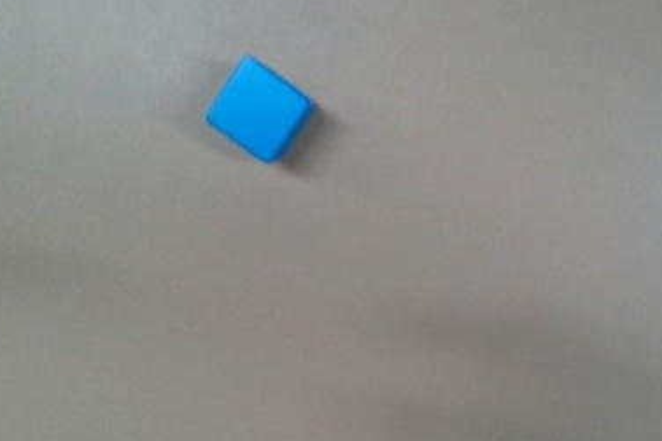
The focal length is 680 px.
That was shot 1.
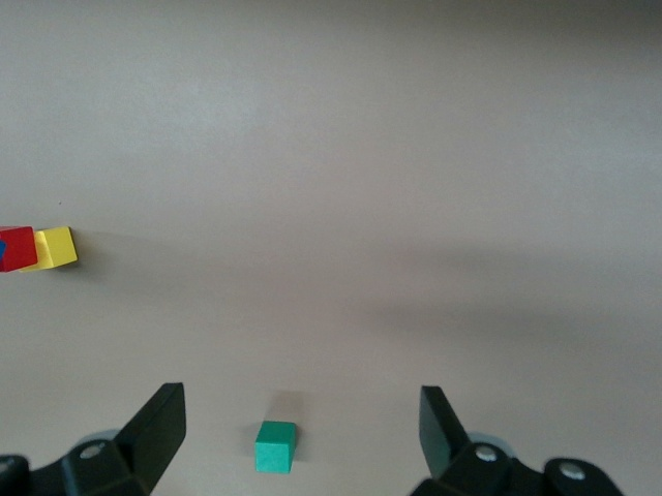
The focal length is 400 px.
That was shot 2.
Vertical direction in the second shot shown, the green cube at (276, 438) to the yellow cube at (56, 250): up.
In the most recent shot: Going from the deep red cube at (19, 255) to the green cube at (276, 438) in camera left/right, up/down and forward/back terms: 30.9 cm to the right, 26.2 cm down and 7.6 cm forward.
